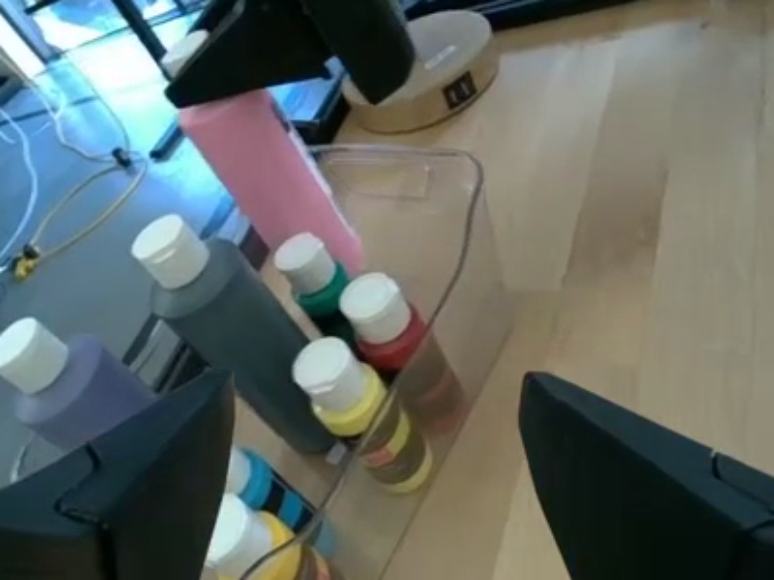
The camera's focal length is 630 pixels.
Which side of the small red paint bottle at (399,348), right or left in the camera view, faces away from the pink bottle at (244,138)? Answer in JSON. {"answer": "right"}
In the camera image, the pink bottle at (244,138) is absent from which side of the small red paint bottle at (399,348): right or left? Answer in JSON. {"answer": "right"}
